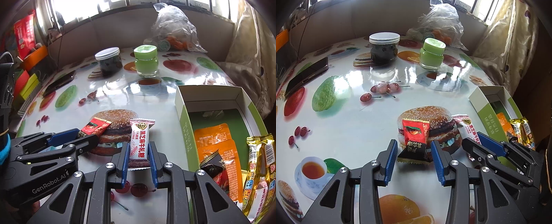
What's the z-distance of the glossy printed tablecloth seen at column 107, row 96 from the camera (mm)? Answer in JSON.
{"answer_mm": 209}
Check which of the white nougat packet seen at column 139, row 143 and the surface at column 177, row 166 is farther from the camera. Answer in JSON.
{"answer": "white nougat packet seen at column 139, row 143"}
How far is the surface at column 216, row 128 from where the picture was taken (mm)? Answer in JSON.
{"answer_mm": 117}
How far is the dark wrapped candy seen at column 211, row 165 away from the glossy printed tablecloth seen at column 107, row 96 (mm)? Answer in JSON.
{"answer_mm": 207}
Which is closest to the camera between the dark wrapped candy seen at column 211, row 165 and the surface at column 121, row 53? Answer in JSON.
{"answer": "dark wrapped candy seen at column 211, row 165"}
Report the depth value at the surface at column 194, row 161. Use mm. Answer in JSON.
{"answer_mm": 88}
